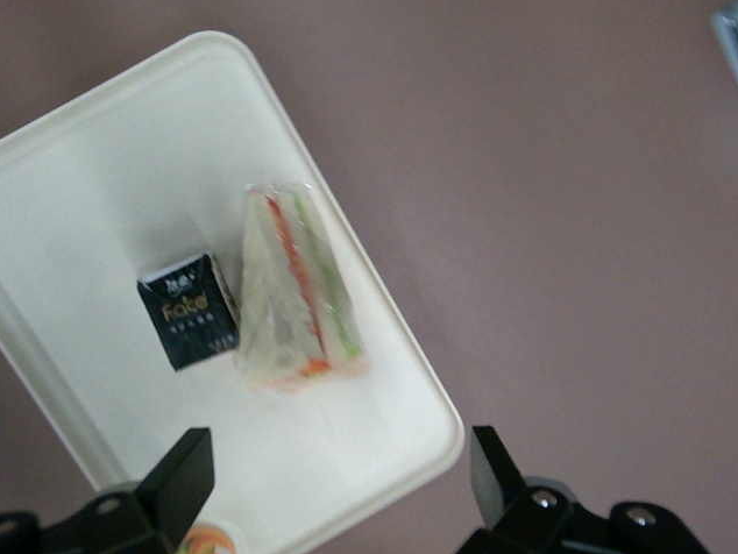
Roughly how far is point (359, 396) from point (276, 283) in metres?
0.12

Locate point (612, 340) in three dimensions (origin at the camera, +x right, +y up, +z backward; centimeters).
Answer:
(20.5, -5.3, -37.3)

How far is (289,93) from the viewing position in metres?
0.34

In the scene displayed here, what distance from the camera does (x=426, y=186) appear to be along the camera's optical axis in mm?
356

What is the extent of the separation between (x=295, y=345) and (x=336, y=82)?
0.666ft

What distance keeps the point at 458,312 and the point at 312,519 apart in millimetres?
205

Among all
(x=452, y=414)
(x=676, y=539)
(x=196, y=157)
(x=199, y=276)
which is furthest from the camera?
(x=452, y=414)

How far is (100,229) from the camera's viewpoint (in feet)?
1.11

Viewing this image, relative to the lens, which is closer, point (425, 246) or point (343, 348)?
point (343, 348)

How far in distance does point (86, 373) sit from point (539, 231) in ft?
1.23

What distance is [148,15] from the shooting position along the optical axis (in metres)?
0.33

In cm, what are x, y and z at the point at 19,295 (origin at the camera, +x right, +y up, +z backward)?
(-26.3, -1.4, -33.7)

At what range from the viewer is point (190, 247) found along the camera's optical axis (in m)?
0.34

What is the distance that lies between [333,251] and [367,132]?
97mm

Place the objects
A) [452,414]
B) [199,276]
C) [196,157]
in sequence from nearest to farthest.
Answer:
1. [199,276]
2. [196,157]
3. [452,414]

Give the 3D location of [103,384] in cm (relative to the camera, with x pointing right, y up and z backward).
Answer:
(-20.5, -8.3, -34.5)

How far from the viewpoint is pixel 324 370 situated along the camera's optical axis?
32.1cm

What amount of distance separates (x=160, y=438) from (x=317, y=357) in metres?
0.15

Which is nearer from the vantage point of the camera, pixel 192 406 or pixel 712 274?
pixel 192 406

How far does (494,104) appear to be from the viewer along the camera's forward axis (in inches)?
14.01

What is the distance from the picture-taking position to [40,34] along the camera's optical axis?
330 millimetres

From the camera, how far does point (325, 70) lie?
0.34 m

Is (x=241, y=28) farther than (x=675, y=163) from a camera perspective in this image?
No
